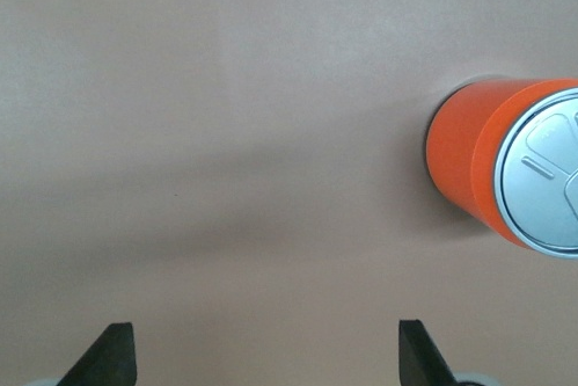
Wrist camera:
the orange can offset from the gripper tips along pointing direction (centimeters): 26.1
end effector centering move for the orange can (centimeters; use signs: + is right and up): (+25.6, +3.2)
